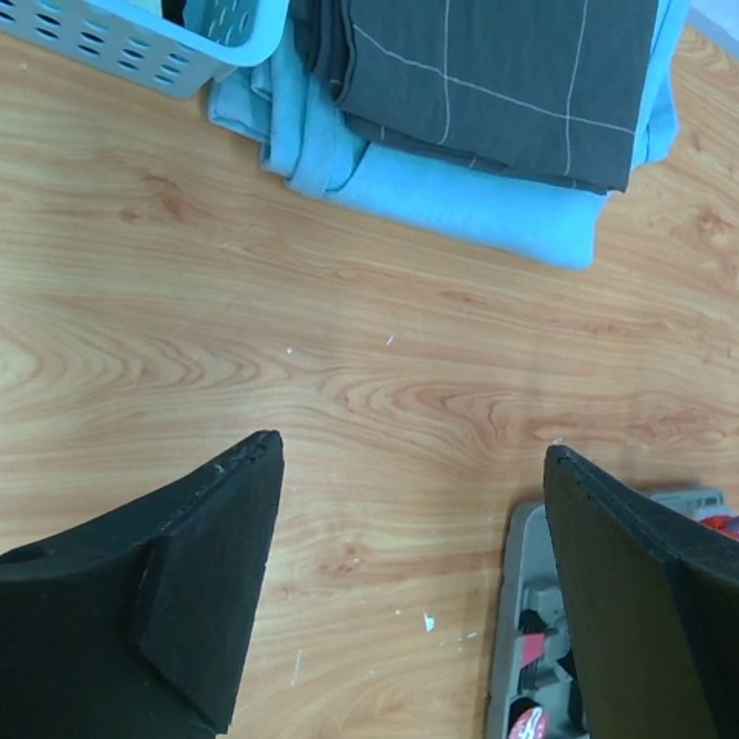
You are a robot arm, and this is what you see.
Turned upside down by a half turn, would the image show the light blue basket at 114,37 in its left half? no
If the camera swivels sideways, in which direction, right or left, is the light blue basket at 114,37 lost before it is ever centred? right
